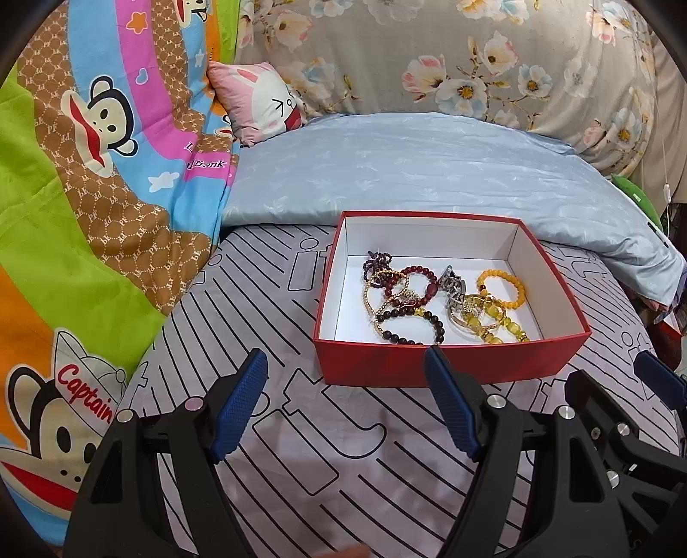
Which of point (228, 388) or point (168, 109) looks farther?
point (168, 109)

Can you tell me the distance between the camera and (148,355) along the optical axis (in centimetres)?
22.9

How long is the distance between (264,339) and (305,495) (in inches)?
5.99

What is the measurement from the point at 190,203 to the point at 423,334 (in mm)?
415

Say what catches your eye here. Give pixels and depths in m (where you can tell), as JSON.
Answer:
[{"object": "orange bead bracelet", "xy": [503, 288]}, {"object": "small pink pillow", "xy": [257, 98], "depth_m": 0.684}, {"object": "colourful monkey-print blanket", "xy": [86, 193]}, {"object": "folded light blue quilt", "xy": [429, 167], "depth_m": 0.483}, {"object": "red box", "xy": [501, 365], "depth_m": 0.167}]

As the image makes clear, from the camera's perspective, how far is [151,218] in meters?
0.319

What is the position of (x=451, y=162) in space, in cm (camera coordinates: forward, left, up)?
(51.4, -23.9, 25.9)

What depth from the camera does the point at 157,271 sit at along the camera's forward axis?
337mm

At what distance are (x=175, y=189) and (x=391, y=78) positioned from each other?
0.894 m

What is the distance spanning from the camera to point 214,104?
63.8cm

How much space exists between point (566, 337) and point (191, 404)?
228 mm

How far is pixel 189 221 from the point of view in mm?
373

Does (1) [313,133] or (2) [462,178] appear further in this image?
(1) [313,133]

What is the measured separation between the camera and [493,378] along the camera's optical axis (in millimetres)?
184

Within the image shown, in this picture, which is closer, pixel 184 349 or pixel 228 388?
pixel 228 388

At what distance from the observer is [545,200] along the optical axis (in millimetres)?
388

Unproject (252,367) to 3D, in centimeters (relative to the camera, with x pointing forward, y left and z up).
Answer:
(9.0, 3.4, -3.3)

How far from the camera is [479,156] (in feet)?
1.856
